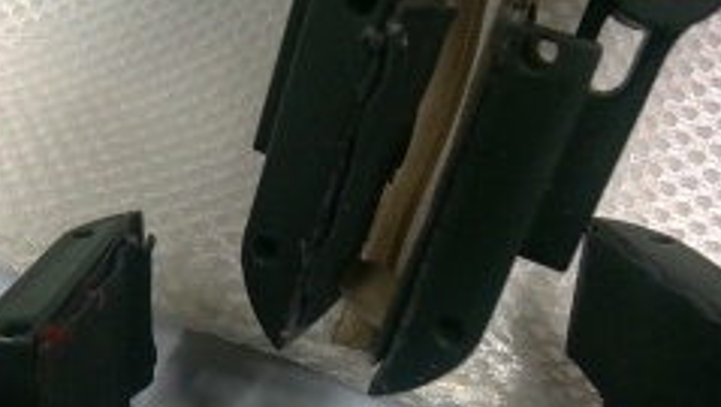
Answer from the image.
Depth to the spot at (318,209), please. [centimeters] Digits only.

6.9

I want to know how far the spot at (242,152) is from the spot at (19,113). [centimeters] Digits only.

4.7

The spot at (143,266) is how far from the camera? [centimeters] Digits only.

8.4

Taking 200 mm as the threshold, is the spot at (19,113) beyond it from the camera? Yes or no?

no

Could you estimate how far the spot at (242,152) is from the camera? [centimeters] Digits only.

12.5

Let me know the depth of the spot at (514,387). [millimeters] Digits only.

104

